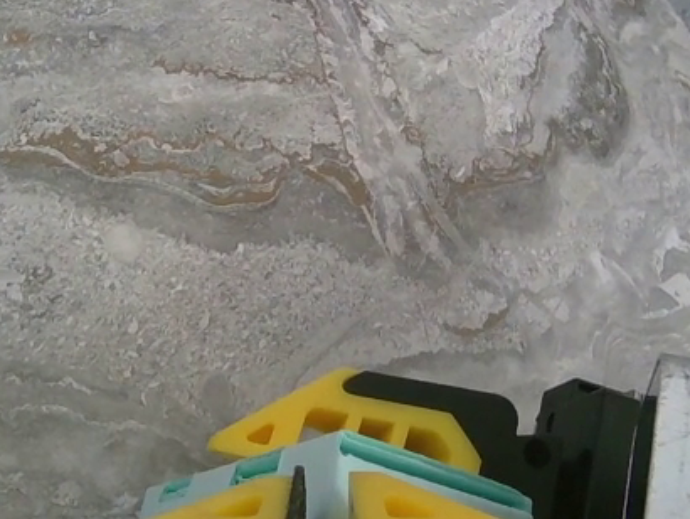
Point (381, 268) has a depth from the camera of 25.4 cm.
Along the camera's viewing axis, point (196, 204) is 21.8 cm out.
From the lens, point (207, 32) is about 24.8 cm away.
Seen from the camera, point (101, 74) lies at a depth of 21.6 cm.
Between point (241, 302) and point (369, 2), the more distant from the lens is point (369, 2).
In this image, the depth of point (485, 182) is roughly 30.9 cm.
distance from point (101, 74) to point (241, 302) is roughly 8.9 cm
